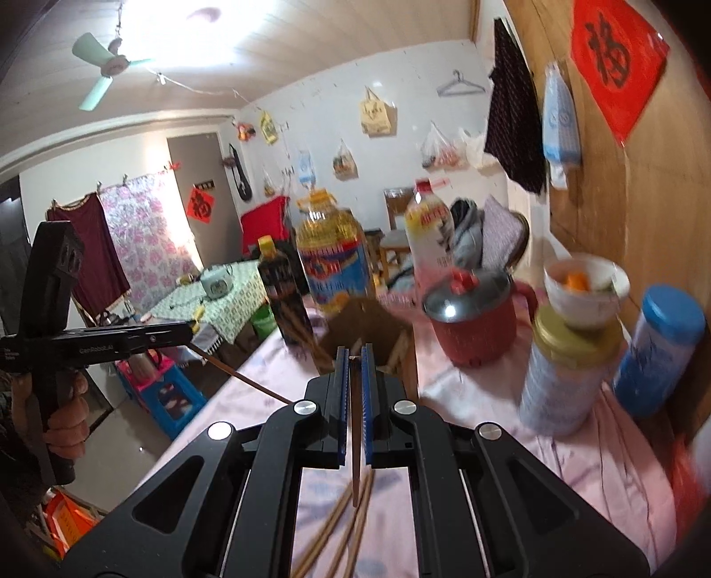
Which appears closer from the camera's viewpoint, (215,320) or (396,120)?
(215,320)

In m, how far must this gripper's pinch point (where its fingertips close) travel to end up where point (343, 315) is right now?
0.287

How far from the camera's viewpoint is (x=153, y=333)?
0.163 m

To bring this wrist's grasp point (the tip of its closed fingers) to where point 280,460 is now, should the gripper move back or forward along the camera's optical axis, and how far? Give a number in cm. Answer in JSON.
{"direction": "back", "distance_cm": 7.2}

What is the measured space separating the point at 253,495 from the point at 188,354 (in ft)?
5.389

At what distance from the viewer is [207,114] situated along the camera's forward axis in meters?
2.160

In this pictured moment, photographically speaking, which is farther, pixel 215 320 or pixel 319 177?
pixel 319 177

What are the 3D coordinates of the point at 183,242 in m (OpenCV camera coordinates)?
(-1.726, -0.423, 2.317)

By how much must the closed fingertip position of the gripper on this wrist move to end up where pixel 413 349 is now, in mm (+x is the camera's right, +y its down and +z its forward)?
(81, 56, 248)

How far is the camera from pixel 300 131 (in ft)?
8.101

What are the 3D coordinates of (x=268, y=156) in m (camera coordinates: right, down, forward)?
(-0.978, -1.430, 2.708)

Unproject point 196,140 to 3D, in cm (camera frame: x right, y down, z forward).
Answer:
(-179.3, -161.4, 237.8)

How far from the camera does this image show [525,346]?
1.424 ft

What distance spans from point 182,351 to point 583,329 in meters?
1.741

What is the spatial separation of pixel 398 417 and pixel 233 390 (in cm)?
56.4

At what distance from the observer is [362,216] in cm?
270.6

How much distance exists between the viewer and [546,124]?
61.6 centimetres

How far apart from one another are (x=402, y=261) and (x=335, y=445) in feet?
7.811

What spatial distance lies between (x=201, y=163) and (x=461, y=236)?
2834 mm

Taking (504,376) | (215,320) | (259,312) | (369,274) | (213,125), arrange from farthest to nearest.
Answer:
(213,125) → (259,312) → (215,320) → (369,274) → (504,376)

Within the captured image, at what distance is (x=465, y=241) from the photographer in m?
1.066

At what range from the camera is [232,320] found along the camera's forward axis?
1.678m

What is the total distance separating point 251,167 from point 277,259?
2.823 meters

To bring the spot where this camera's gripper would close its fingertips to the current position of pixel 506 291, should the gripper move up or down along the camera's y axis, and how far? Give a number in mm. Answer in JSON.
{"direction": "up", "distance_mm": 26}

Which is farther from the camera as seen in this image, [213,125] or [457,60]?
[213,125]

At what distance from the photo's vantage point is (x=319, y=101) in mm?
2260

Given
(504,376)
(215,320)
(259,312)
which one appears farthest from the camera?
(259,312)
